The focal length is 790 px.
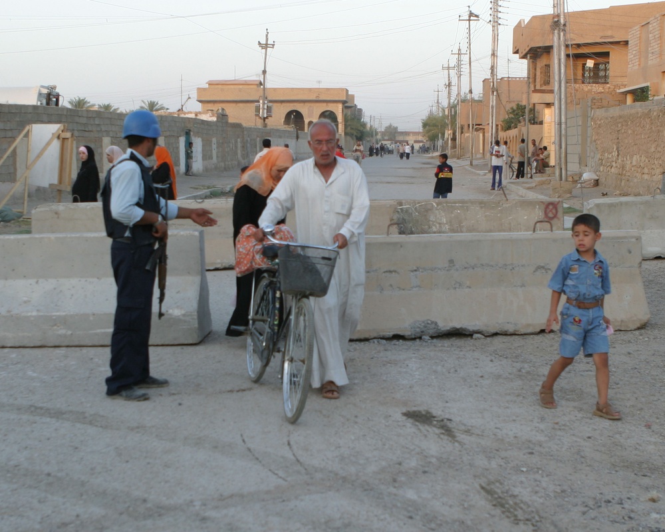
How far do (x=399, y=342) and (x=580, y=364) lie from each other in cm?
147

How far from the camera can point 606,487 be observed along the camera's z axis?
12.6 feet

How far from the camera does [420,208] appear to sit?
11938mm

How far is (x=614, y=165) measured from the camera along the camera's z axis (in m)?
24.0

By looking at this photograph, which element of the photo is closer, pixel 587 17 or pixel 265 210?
pixel 265 210

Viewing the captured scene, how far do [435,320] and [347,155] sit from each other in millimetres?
68914

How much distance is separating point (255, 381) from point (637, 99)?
34.7 m

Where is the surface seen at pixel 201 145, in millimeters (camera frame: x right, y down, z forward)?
(-6674, -6134, 39938)

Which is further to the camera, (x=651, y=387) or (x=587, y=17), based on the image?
(x=587, y=17)

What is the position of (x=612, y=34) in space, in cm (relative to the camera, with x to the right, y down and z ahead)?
(1733, -1433, 4859)

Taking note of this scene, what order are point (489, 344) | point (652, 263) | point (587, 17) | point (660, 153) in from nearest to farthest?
point (489, 344) → point (652, 263) → point (660, 153) → point (587, 17)

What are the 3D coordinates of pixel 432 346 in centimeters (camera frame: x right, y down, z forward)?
(83, 67, 652)

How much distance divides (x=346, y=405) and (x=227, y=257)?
6214mm

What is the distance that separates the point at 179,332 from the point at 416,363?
1.97 metres

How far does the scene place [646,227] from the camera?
11445 millimetres

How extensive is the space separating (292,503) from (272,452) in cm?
65

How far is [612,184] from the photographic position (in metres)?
24.4

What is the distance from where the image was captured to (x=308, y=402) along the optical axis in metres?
5.06

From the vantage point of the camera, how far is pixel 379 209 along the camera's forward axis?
1209cm

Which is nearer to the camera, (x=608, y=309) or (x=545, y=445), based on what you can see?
(x=545, y=445)

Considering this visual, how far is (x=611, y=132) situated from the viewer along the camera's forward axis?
24.2 meters

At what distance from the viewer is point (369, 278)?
6.69 metres

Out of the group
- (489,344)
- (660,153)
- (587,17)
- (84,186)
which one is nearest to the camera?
(489,344)
